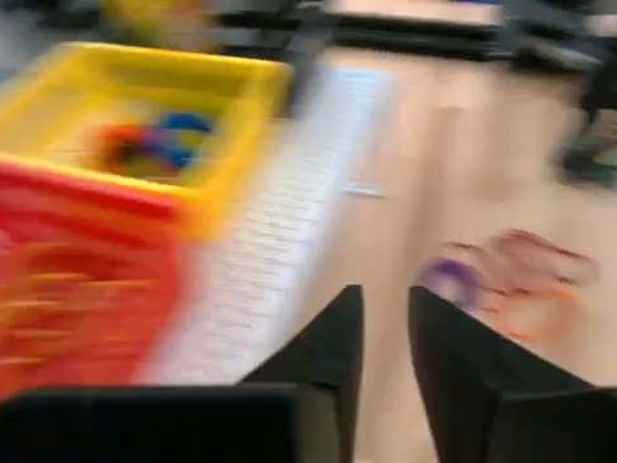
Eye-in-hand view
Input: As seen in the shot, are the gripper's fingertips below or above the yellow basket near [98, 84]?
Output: below
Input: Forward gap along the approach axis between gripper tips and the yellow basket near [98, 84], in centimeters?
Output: 20.9 centimeters
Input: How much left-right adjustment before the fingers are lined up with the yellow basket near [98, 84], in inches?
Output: left 7.3 inches
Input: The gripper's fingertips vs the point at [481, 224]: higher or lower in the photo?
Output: lower
